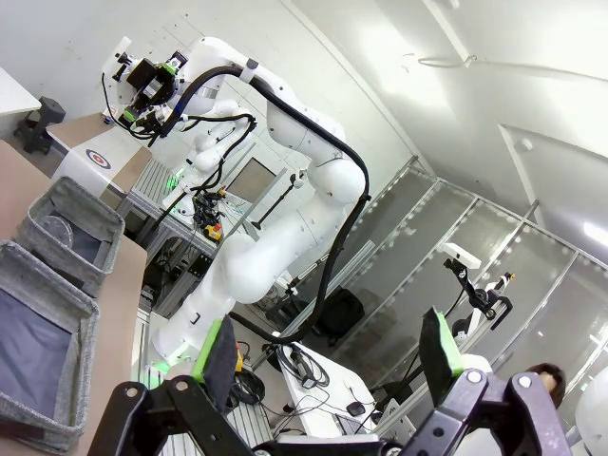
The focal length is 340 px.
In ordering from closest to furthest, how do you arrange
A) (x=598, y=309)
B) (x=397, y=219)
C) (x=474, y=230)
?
(x=598, y=309) → (x=474, y=230) → (x=397, y=219)

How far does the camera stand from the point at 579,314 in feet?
5.96

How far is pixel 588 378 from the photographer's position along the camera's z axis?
151.8 cm

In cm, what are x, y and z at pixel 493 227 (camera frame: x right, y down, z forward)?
(167.9, -6.2, 282.5)

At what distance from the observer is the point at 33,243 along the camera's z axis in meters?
0.51

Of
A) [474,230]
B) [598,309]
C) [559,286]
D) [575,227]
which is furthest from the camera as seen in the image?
[474,230]

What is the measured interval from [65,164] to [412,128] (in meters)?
3.37

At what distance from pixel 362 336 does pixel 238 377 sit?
2.42m

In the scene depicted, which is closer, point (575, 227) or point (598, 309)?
point (598, 309)

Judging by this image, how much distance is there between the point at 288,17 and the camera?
9.744 feet

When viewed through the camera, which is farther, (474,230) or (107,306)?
(474,230)

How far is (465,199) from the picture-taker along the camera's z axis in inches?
128.62

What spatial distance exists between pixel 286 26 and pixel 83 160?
8.137 feet

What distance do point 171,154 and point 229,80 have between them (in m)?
0.93

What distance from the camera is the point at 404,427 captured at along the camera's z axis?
3.261 ft

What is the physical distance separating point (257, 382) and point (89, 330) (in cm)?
72.4

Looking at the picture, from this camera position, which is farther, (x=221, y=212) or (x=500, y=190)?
(x=500, y=190)

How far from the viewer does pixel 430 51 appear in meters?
2.24

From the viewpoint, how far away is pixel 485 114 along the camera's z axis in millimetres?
2258

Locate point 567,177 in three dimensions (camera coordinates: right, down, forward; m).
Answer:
(1.878, -0.414, 1.976)

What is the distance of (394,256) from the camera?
3571 mm

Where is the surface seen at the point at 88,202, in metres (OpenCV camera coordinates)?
(-0.568, -0.082, 0.767)

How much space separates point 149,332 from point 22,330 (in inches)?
20.18
